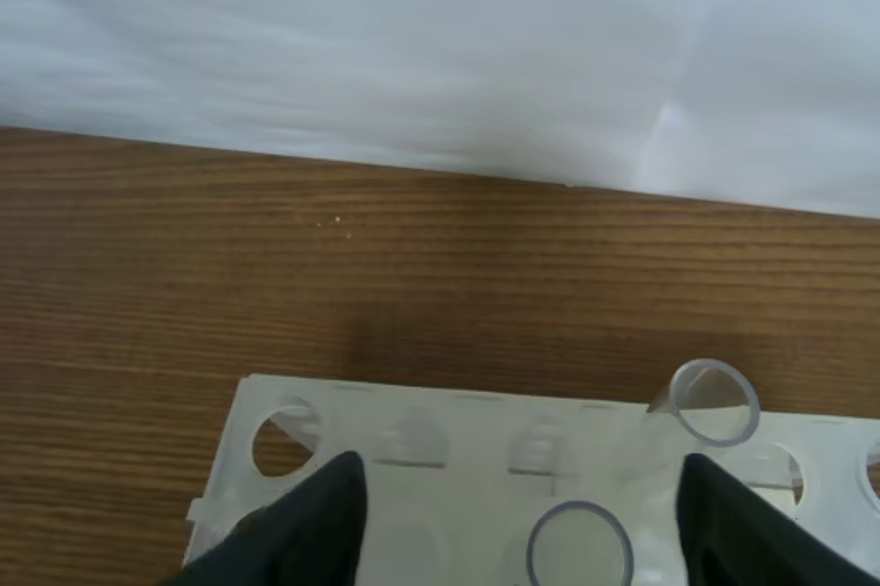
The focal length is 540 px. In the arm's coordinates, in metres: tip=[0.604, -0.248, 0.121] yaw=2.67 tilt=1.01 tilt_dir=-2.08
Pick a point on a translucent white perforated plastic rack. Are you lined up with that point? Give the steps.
Translucent white perforated plastic rack: at (414, 440)
Going straight down, the gripper lands at: (510, 516)
Gap right in the picture ≈ -0.025 m
Gap up in the picture ≈ 0.015 m
Picture right, in the arm's axes = (cos(yaw), sin(yaw)) = (cos(2.67), sin(2.67)) = (-0.891, 0.454)
Picture up, in the arm's axes = (-sin(yaw), cos(yaw)) = (-0.454, -0.891)
Move = gap right * picture right + gap up * picture up = -0.025 * (-0.891, 0.454) + 0.015 * (-0.454, -0.891) = (0.015, -0.025) m
Target = tip + move = (0.604, -0.248) + (0.015, -0.025) = (0.619, -0.273) m
Distance to move = sqrt(0.015^2 + (-0.025)^2) = 0.029 m
Lined up (within 0.02 m)? 0.029 >= 0.02, so no
